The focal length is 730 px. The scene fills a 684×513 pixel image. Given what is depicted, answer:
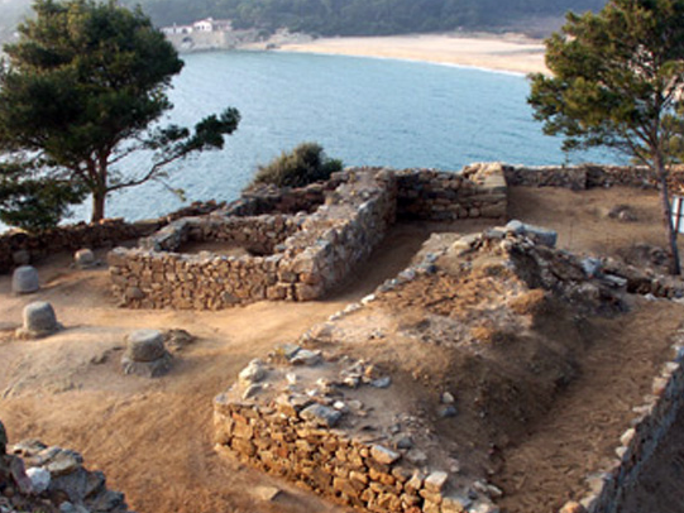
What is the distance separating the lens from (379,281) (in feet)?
51.8

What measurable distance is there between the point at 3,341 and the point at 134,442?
212 inches

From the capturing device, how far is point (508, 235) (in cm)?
1281

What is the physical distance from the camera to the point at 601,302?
1185cm

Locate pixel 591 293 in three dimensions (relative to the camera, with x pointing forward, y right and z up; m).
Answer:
(11.90, 4.02, -0.61)

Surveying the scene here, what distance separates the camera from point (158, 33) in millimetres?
22271

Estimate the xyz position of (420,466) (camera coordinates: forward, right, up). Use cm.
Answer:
(757, 82, -222)

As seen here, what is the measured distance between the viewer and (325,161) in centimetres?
2885

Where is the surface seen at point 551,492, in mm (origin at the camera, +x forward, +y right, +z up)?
(7410, 2153, -2420)

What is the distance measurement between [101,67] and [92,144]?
2353 mm

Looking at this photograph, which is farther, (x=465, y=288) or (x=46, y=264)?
(x=46, y=264)

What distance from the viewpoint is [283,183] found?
1021 inches

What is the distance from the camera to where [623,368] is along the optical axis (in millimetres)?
9979

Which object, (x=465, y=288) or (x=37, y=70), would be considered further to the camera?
(x=37, y=70)

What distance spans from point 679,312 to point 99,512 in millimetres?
9328

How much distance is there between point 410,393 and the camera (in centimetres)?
862

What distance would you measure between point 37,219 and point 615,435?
16.1 metres

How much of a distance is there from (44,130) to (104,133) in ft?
5.40

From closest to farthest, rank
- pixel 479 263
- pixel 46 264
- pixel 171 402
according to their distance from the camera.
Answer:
pixel 171 402 < pixel 479 263 < pixel 46 264

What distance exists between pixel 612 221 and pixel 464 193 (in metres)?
3.90

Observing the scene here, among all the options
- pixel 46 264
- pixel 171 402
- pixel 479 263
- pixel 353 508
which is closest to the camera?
pixel 353 508

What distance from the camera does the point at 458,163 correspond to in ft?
152

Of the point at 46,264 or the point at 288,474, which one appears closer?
the point at 288,474
